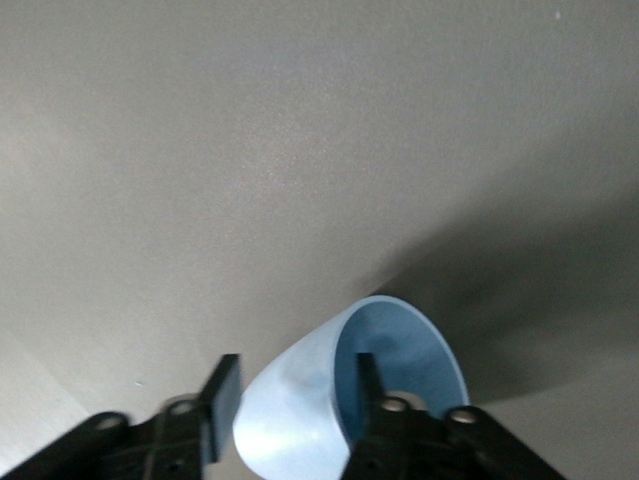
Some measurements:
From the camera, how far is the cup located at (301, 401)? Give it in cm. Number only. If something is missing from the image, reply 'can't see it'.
15.1
